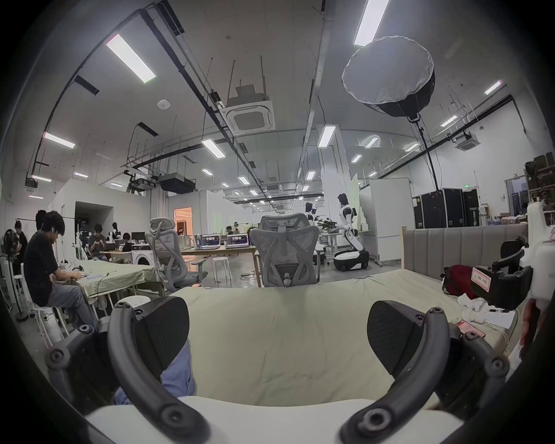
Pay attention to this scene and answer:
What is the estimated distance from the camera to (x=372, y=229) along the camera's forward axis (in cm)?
322.6

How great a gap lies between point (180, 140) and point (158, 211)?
335.3cm

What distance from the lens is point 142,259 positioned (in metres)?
2.133

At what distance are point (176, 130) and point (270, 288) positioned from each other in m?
6.865

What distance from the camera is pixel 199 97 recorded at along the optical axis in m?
2.412

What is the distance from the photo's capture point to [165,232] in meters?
1.445

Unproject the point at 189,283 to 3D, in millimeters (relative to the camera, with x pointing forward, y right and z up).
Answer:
(1610, -1003, -687)

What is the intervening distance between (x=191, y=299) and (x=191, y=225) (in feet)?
22.432

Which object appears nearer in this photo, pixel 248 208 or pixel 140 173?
pixel 140 173

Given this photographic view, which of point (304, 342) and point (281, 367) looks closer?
point (281, 367)

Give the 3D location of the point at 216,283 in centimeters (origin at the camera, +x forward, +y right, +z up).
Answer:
(296.7, -120.8, -119.7)

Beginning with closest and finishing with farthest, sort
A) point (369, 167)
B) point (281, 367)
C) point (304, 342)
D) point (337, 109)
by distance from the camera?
point (281, 367) → point (304, 342) → point (337, 109) → point (369, 167)

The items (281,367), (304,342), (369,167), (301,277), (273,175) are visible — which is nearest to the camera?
(281,367)

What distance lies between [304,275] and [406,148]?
29.713ft

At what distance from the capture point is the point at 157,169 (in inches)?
240.65

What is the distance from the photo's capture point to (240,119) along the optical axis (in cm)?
295.9

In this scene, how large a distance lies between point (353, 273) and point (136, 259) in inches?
153.13

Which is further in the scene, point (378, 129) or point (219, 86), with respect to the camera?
point (378, 129)

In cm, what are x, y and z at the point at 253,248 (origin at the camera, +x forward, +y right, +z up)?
(204.1, -30.5, -32.3)

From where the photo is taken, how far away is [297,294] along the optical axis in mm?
1073

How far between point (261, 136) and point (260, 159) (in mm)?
1507

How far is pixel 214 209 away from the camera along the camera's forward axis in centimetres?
746.8

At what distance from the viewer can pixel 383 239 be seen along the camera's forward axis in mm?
2934
